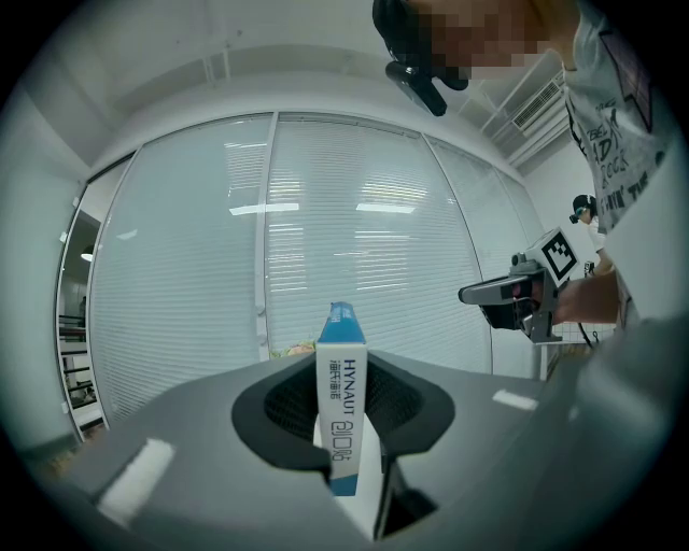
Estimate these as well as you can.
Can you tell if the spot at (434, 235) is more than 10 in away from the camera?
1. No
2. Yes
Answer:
2
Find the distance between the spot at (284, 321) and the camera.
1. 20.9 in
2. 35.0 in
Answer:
1
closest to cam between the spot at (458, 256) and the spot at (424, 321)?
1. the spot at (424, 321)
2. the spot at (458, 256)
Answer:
1
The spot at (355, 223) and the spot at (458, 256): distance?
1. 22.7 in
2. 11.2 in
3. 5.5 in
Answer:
1
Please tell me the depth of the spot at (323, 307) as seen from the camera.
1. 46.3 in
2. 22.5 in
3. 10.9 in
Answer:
2
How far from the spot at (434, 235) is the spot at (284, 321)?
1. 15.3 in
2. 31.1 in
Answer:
2
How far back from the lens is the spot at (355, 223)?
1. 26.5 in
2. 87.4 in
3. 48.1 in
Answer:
1
